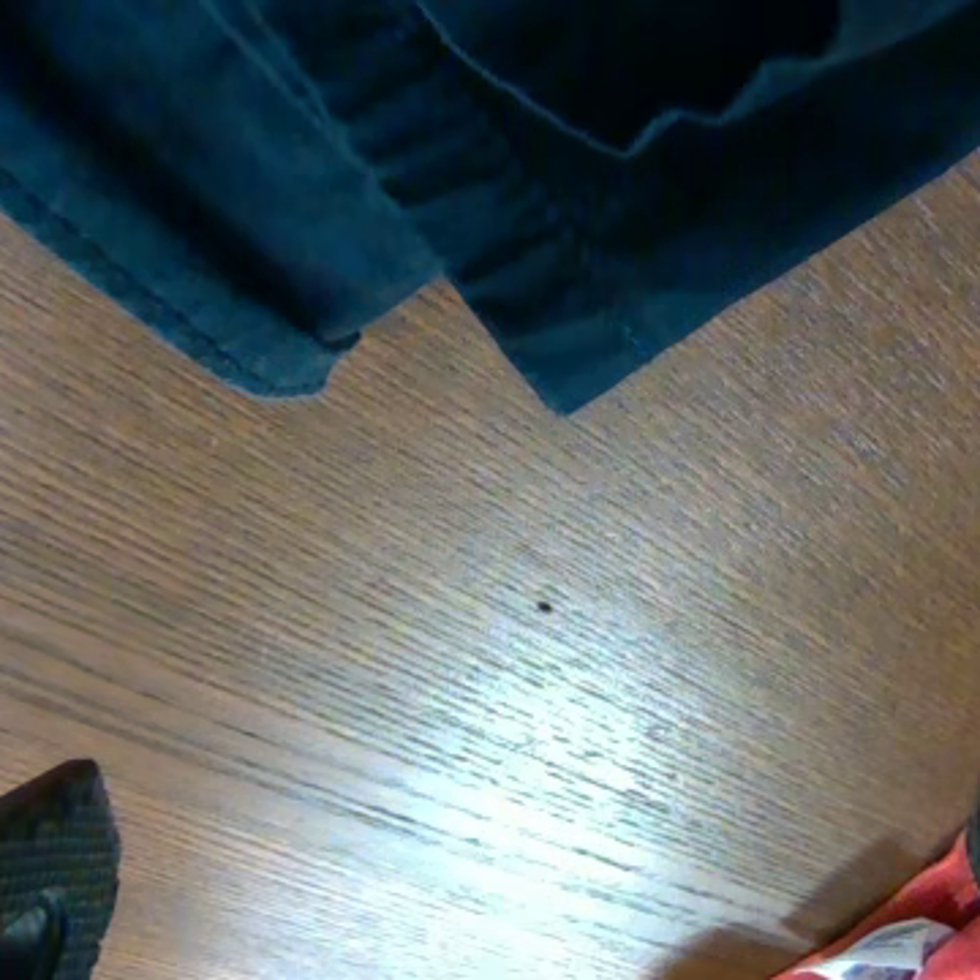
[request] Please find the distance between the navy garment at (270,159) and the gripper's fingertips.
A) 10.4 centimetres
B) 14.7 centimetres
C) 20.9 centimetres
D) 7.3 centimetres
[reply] D
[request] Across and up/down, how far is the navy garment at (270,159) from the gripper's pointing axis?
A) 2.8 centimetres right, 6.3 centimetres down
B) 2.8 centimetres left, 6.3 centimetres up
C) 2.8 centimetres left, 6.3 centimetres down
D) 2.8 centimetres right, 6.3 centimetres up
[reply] B
